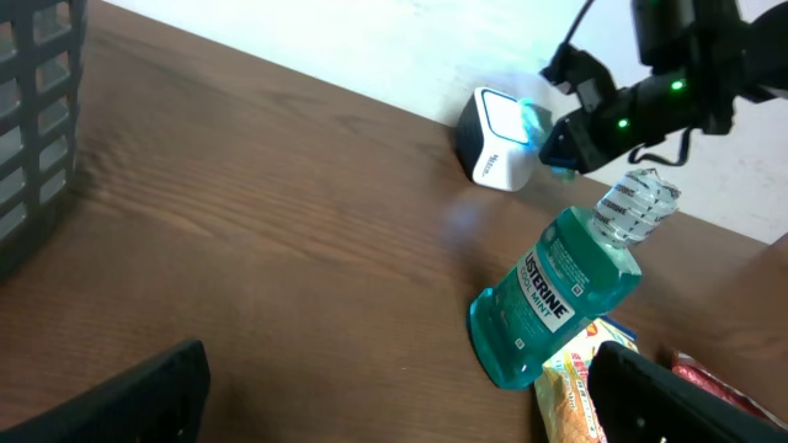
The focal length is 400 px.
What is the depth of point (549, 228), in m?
0.27
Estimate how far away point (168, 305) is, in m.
0.25
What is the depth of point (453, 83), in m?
0.59
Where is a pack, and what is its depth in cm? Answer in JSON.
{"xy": [539, 123], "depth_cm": 53.1}
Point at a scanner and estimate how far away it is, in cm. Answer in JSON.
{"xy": [494, 155], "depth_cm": 49.9}
